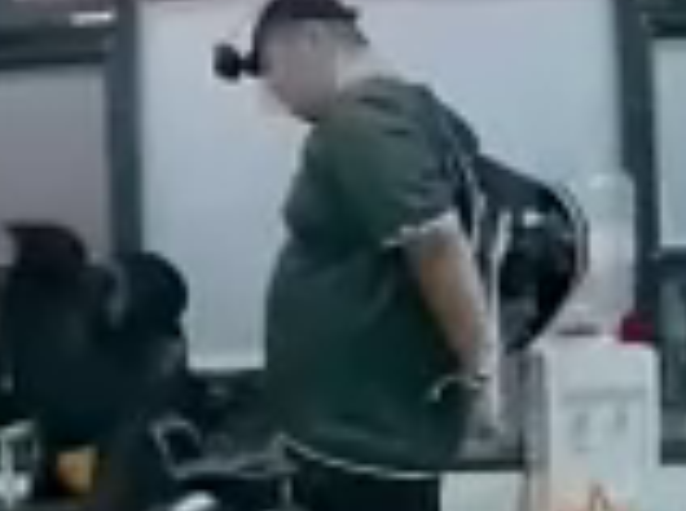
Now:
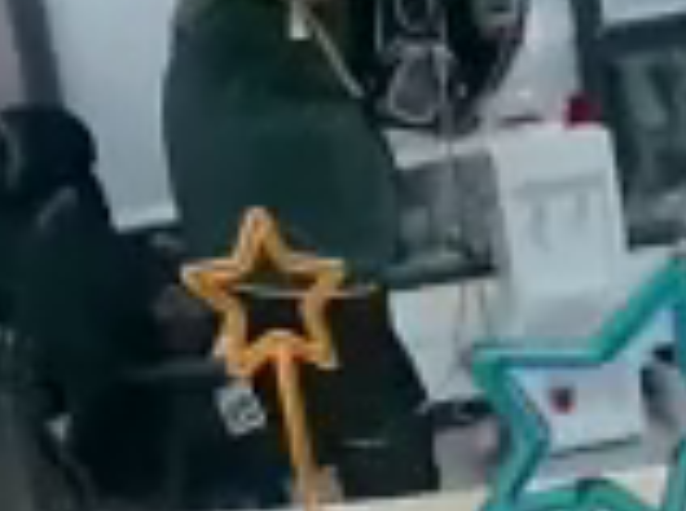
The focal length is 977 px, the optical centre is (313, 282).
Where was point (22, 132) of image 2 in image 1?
[129, 274]
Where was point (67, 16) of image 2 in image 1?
[157, 160]
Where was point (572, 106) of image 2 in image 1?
[625, 324]
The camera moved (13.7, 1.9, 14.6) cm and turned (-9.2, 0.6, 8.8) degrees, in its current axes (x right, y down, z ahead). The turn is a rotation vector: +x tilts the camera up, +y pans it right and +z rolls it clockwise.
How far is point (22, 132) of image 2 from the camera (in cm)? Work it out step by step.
Match in image 1: (129, 274)
Lens distortion: too large to triangulate
Depth ≈ 186.0 cm
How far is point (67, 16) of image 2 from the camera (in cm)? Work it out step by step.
Match in image 1: (157, 160)
Lens distortion: too large to triangulate
Depth ≈ 307.1 cm
